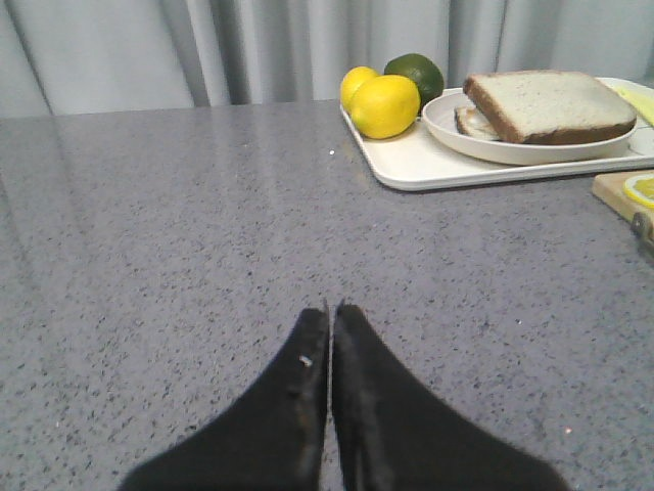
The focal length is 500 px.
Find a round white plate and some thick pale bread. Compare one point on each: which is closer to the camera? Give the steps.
Round white plate: pixel (439, 112), depth ≈ 56.2 cm
Thick pale bread: pixel (532, 106), depth ≈ 46.2 cm
Depths: 46.2 < 56.2
Closer to the camera: thick pale bread
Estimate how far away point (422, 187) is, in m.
0.411
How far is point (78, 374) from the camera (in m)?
0.255
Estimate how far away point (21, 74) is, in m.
0.636
